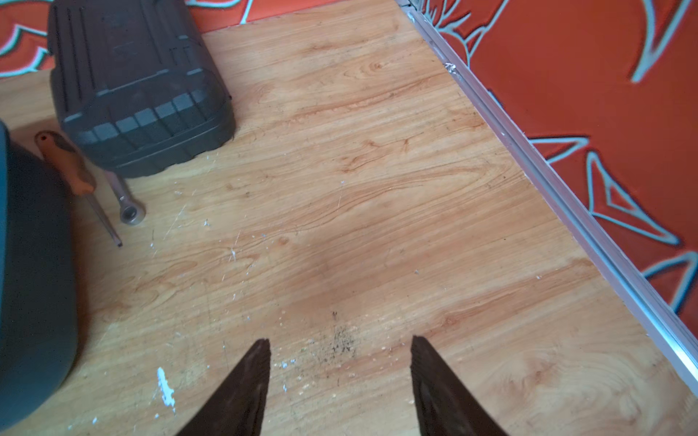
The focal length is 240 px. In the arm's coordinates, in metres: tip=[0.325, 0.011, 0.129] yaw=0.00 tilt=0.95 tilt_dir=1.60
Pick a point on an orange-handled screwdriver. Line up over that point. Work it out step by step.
Orange-handled screwdriver: pixel (59, 153)
Spot straight below the gripper: (348, 351)
Gap right in the image: about -0.299 m
Gap up in the image: about 0.166 m
Image right, in the arm's axes = (cos(yaw), sin(yaw)) = (cos(0.00), sin(0.00)) = (1.000, 0.000)
Image up, in the arm's axes = (-sin(yaw), cos(yaw)) = (0.000, 1.000)
Move = gap right * image right + gap up * image up = -0.299 * (1.000, 0.000) + 0.166 * (0.000, 1.000) = (-0.299, 0.166) m
Goal = tip + move = (0.325, 0.011) + (-0.299, 0.166) = (0.026, 0.177) m
Length of the move = sqrt((-0.299)^2 + 0.166^2) = 0.342 m
Lined up already (within 0.02 m)? 0.342 >= 0.02, so no
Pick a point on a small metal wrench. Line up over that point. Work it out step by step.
Small metal wrench: pixel (132, 214)
Spot straight below the gripper: (348, 351)
Gap right in the image: about -0.214 m
Gap up in the image: about 0.110 m
Image right, in the arm's axes = (cos(yaw), sin(yaw)) = (cos(0.00), sin(0.00)) = (1.000, 0.000)
Image up, in the arm's axes = (-sin(yaw), cos(yaw)) = (0.000, 1.000)
Move = gap right * image right + gap up * image up = -0.214 * (1.000, 0.000) + 0.110 * (0.000, 1.000) = (-0.214, 0.110) m
Goal = tip + move = (0.325, 0.011) + (-0.214, 0.110) = (0.111, 0.121) m
Length of the move = sqrt((-0.214)^2 + 0.110^2) = 0.241 m
Lined up already (within 0.02 m)? 0.241 >= 0.02, so no
